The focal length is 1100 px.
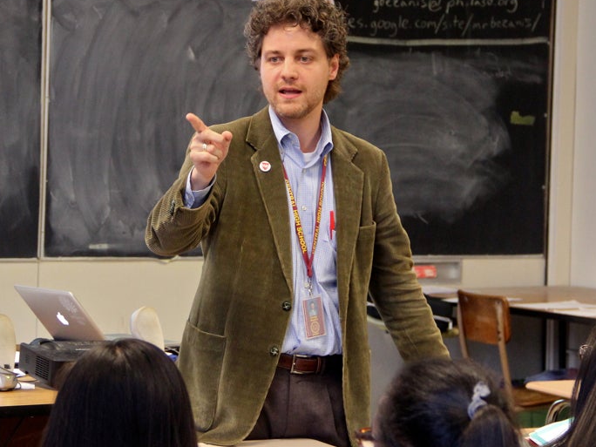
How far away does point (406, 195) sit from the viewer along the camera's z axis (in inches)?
227

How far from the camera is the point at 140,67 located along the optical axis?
5079 mm

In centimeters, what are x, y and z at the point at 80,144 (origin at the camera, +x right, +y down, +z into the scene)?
(-99, -36, 498)

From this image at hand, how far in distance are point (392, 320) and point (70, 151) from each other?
2.59 metres

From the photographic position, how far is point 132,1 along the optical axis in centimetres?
504

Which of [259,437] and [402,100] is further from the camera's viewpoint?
[402,100]

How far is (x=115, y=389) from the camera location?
1416mm

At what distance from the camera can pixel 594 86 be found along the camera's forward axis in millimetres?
6076

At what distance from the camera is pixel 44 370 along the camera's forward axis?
2.90m

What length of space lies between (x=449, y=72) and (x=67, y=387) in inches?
182

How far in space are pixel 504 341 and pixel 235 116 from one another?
1.64 m

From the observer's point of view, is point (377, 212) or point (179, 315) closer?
point (377, 212)

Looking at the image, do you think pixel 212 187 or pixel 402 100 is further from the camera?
pixel 402 100

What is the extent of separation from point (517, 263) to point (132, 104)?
2.33m

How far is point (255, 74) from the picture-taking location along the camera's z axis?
5.37 m

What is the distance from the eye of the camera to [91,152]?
5.00 metres

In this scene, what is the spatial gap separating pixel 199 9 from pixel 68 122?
83cm

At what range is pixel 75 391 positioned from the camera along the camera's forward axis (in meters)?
1.43

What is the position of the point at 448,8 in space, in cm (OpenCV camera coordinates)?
(78, -112, 580)

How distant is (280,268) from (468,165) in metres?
3.51

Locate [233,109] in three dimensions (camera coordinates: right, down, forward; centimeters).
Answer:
(-31, -55, 530)
